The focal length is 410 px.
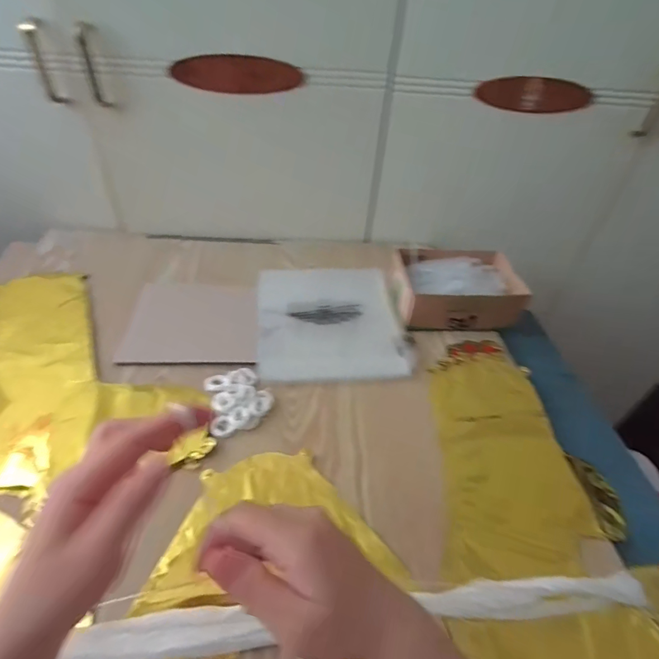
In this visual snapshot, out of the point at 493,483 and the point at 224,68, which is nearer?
the point at 493,483

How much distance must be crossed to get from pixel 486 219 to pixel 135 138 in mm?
649

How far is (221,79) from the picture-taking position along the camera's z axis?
618 millimetres

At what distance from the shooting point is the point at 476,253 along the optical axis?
0.690 m

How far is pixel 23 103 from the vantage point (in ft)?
3.019

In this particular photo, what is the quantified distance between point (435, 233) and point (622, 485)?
52.2 cm

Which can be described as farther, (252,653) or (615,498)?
(615,498)

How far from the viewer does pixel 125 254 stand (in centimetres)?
71.5

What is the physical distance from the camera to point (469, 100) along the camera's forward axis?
662 millimetres

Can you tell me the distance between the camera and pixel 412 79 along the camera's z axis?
0.645 meters

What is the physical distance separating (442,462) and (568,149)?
2.031 feet

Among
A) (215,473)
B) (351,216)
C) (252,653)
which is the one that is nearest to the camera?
(252,653)

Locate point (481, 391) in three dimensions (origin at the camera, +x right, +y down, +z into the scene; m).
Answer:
(0.205, 0.084, 0.553)

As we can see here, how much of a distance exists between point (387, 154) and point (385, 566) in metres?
0.612

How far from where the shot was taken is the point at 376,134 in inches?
27.17

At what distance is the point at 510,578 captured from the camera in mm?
383

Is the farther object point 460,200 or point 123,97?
point 460,200

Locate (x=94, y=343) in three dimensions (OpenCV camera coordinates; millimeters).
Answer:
(-324, 19, 568)

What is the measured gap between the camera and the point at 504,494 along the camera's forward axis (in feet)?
1.482

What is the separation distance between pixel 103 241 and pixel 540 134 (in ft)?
2.593

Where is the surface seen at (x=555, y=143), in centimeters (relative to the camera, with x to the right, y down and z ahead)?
(39.9, -32.9, 72.5)

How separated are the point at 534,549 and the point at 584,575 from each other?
4.7 cm

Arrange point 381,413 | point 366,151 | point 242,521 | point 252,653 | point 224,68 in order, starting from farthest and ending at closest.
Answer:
point 366,151 → point 224,68 → point 381,413 → point 252,653 → point 242,521
